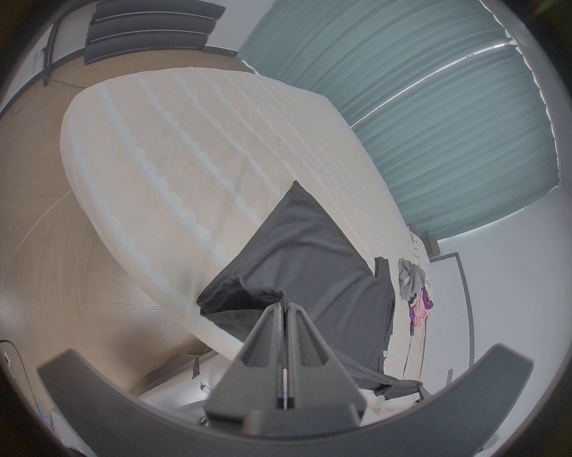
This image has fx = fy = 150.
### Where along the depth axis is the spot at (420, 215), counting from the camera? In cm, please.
146.5 cm

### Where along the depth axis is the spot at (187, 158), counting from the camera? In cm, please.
19.1 cm

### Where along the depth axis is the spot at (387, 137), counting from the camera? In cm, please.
119.3 cm

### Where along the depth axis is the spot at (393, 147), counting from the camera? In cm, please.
122.1 cm

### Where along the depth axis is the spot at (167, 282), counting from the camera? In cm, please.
14.0 cm

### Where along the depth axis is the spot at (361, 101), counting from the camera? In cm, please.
110.3 cm

